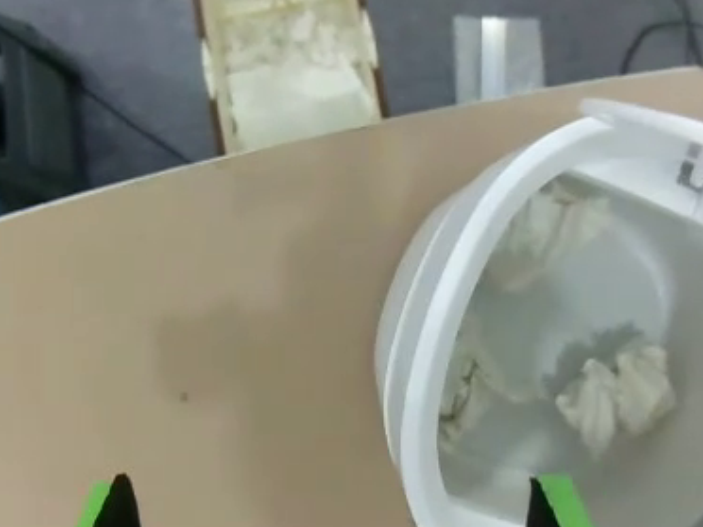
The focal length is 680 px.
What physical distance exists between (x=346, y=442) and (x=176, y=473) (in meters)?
0.077

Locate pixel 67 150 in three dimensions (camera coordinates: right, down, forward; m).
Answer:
(-0.469, -0.191, 1.064)

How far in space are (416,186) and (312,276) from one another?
58mm

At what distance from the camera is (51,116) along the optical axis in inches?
40.27

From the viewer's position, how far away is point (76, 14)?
1150 mm

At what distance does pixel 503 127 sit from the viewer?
0.288 m

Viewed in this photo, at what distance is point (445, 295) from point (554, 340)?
5.56 inches

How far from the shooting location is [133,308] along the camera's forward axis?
0.939 feet

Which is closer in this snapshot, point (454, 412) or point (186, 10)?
point (454, 412)

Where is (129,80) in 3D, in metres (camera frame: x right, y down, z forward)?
(-0.392, -0.328, 1.151)

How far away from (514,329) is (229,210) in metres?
0.128

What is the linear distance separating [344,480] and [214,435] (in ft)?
0.196

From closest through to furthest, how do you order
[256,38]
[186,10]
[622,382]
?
[622,382] → [256,38] → [186,10]

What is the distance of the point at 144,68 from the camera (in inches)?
45.34

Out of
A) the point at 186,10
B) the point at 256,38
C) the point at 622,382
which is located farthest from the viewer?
the point at 186,10

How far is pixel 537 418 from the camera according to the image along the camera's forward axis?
27.6cm

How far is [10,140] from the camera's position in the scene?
0.876 meters

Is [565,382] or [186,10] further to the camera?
[186,10]

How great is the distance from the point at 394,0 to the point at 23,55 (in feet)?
2.071

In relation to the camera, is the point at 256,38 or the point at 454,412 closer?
the point at 454,412

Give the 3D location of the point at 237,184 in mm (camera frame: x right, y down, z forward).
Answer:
(-48, -34, 286)

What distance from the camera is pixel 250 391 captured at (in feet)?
0.942

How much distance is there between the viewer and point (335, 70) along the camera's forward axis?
1078 millimetres
